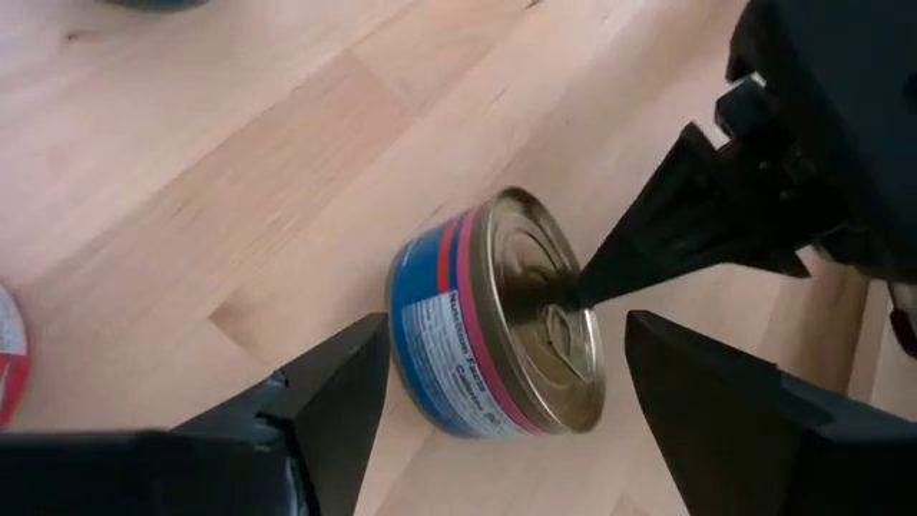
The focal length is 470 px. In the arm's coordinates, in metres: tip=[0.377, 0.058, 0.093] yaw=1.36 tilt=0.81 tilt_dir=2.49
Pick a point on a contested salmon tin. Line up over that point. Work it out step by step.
Contested salmon tin: at (493, 323)
Where the gripper would land: (395, 374)
Offset right in the image: about 0.018 m
Offset up in the image: about 0.012 m
Image right, in the arm's axes = (cos(yaw), sin(yaw)) = (cos(1.36), sin(1.36)) = (0.209, 0.978)
Image up, in the arm's axes = (-sin(yaw), cos(yaw)) = (-0.978, 0.209)
Move = offset right * image right + offset up * image up = 0.018 * (0.209, 0.978) + 0.012 * (-0.978, 0.209) = (-0.008, 0.020) m
Goal = tip + move = (0.377, 0.058) + (-0.008, 0.020) = (0.369, 0.078) m
Distance to move = sqrt((-0.008)^2 + 0.020^2) = 0.022 m
Lined up to begin with (within 0.02 m)? 0.022 >= 0.02, so no
